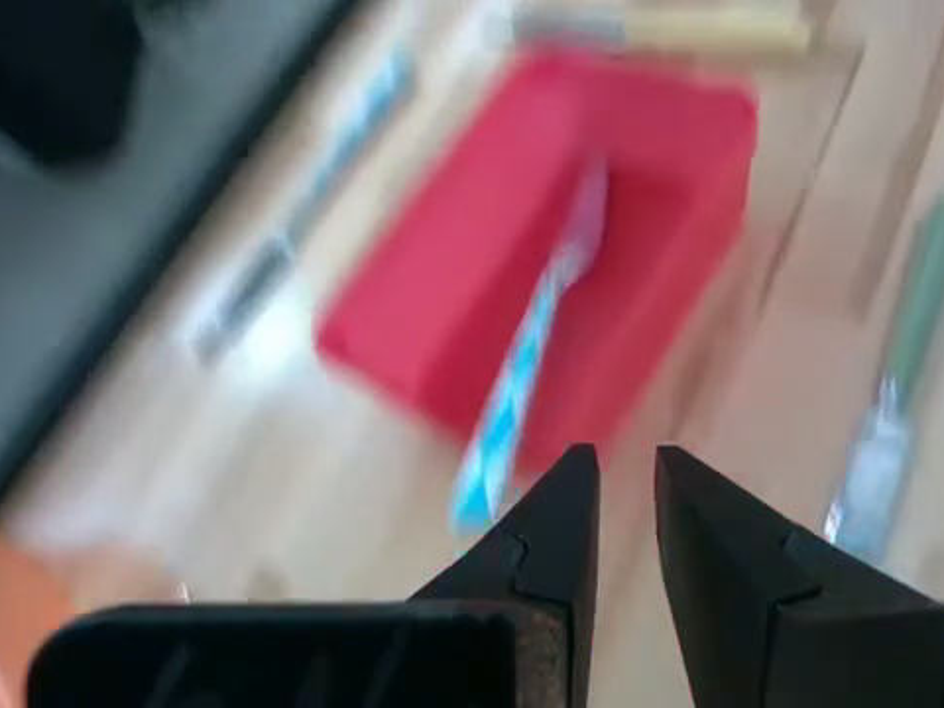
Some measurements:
| tool tip to the red bin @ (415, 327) | 24.0 cm |
| lateral correction for the blue-and-white handle @ (486, 471) | left |
| estimated depth of the blue-and-white handle @ (486, 471) | 20.7 cm |
